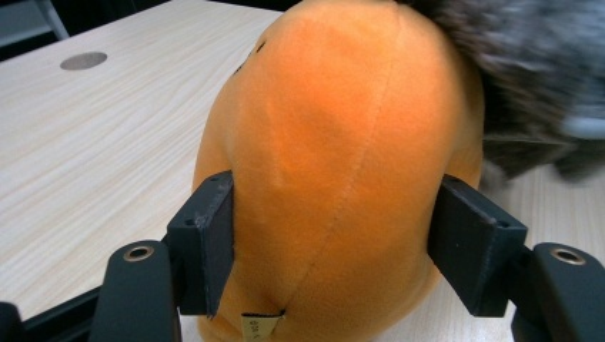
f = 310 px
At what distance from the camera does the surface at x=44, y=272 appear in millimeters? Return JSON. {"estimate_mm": 169}
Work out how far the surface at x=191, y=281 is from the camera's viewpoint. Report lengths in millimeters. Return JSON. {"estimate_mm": 68}
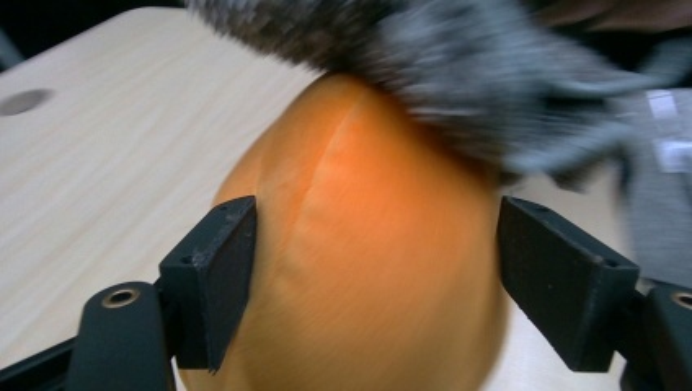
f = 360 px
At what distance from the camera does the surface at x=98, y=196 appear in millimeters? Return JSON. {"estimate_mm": 250}
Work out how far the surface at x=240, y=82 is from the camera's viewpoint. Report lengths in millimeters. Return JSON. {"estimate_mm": 345}
